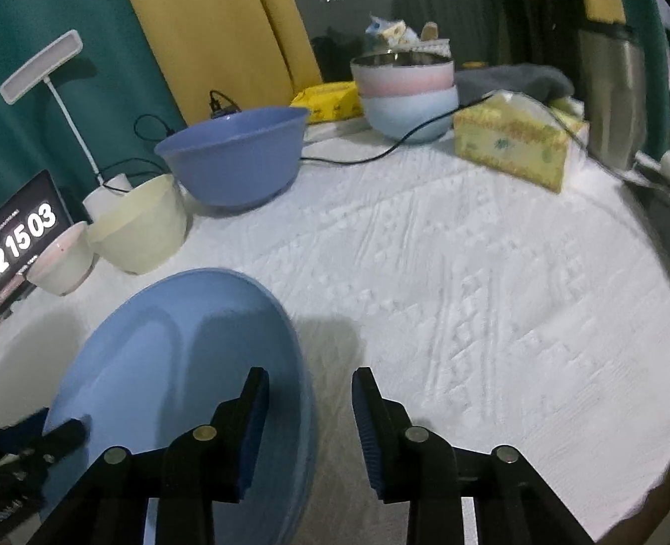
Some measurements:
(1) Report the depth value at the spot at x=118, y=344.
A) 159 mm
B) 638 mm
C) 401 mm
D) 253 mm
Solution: A
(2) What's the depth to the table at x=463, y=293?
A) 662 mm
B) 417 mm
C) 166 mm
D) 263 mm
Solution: C
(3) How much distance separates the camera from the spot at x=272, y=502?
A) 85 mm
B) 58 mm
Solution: A
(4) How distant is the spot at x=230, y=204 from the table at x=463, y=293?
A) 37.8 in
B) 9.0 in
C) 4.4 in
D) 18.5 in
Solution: B
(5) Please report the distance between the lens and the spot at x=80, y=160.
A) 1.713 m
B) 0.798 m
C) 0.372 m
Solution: C
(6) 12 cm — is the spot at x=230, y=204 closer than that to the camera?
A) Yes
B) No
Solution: B
